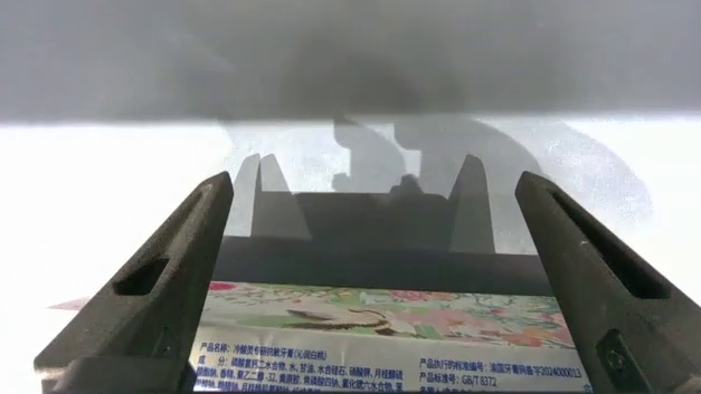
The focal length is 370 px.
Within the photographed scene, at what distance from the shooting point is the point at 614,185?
152 millimetres

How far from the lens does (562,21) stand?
0.537ft

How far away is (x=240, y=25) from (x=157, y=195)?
89mm

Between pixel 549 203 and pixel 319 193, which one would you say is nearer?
pixel 549 203

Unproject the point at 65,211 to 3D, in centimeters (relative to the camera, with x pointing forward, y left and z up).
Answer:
(16.7, 13.2, -0.7)

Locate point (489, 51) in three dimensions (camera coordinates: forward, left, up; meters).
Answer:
(0.163, -0.062, 0.065)

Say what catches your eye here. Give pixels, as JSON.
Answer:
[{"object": "box", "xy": [382, 342]}]

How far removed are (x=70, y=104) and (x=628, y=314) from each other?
8.90 inches

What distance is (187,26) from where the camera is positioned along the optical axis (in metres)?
0.175

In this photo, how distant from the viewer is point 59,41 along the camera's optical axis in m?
0.179

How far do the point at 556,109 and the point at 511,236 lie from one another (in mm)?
59

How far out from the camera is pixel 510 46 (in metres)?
0.163

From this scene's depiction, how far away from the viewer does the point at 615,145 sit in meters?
0.155

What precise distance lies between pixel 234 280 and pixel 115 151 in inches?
3.29

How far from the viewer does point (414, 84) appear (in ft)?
0.535

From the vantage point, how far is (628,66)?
15.9 cm

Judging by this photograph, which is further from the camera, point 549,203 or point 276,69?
point 276,69
